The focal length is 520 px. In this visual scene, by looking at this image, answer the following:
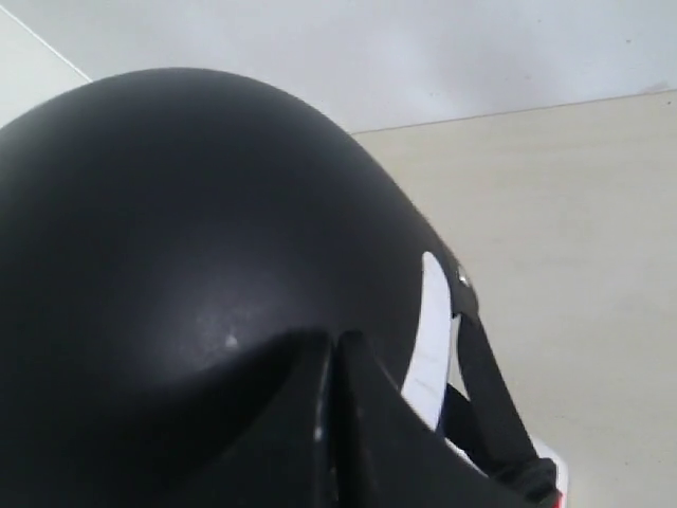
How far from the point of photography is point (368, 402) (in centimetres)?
8.7

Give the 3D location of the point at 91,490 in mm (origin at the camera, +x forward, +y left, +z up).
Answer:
(90, 42, -44)

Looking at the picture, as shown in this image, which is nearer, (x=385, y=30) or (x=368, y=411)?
(x=368, y=411)

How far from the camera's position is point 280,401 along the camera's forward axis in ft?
0.286

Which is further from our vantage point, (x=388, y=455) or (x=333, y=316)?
(x=333, y=316)

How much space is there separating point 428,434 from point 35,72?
2.676 feet

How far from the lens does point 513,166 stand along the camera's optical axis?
0.533 m

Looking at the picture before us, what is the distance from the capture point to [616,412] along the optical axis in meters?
0.367

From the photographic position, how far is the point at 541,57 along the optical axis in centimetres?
51.1

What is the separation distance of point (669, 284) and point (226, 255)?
393 millimetres

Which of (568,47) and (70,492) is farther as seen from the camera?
(568,47)

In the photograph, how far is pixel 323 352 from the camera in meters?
0.105

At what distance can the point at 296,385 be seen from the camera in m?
0.092

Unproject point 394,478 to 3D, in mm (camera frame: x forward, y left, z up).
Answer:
(65, -7, -31)

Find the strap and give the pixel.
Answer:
(487, 382)

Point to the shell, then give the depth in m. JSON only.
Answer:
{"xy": [181, 212], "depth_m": 0.109}

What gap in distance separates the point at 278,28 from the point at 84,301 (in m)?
0.570

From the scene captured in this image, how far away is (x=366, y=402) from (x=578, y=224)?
1.399ft

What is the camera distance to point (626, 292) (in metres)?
0.406
